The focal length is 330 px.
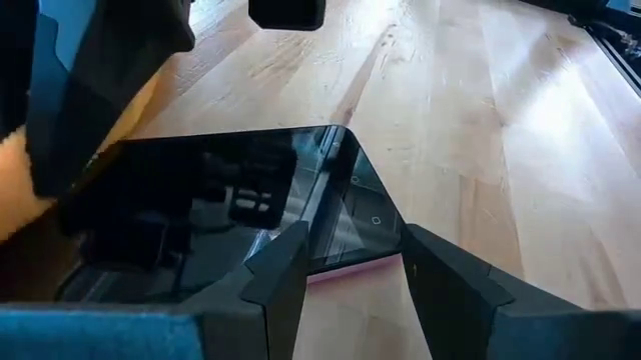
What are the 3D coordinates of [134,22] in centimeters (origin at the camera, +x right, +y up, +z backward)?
(-7.0, 6.0, -11.9)

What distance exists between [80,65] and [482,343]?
132 millimetres

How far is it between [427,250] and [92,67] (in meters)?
0.117

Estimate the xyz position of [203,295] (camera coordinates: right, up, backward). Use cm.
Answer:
(-2.2, -2.1, -6.0)

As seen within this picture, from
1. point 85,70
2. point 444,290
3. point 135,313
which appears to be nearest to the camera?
point 135,313

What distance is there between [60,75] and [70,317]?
0.309ft

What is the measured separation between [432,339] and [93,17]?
13.8cm

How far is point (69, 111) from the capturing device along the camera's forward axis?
0.326 feet

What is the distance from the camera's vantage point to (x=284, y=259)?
7.7 cm

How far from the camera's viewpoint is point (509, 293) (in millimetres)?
62

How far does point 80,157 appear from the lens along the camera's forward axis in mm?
107

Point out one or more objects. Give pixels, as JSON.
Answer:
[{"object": "black phone", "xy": [220, 215]}]

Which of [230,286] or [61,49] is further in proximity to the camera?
[61,49]

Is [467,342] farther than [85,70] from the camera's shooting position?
No

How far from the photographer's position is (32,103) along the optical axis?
9.5 centimetres

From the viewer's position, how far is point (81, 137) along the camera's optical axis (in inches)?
4.12

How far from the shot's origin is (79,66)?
10.0 cm

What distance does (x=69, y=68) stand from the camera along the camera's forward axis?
0.320 feet
